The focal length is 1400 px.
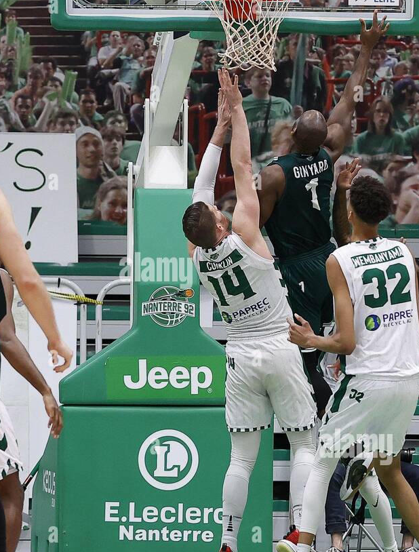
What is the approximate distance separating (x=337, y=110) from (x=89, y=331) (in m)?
6.85

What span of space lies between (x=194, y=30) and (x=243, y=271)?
1959 mm

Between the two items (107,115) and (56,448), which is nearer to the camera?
(56,448)

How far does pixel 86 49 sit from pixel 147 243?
8.84 m

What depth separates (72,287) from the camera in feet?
43.0

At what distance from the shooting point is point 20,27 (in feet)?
58.8

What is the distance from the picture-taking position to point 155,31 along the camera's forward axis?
359 inches

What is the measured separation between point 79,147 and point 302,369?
9.97 metres

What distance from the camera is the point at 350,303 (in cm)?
735

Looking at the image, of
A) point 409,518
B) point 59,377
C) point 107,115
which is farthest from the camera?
point 107,115

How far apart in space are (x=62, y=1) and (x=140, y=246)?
1711 millimetres

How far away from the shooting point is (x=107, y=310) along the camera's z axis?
49.7 feet

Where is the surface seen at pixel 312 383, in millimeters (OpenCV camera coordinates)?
(657, 683, 8950)

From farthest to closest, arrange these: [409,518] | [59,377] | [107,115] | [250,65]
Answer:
[107,115] → [59,377] → [250,65] → [409,518]

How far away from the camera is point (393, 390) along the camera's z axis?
739cm

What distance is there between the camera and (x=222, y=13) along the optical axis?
29.6 feet

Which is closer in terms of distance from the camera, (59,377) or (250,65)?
(250,65)

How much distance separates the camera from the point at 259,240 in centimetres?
805

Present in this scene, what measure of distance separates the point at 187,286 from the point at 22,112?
8.72 meters

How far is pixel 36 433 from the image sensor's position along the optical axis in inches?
478

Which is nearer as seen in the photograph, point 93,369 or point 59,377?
point 93,369

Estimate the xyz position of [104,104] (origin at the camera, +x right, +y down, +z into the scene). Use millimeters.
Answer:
(-1333, -2165, 17772)

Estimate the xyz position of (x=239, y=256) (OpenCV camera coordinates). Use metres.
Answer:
(0.17, -0.11, 7.98)
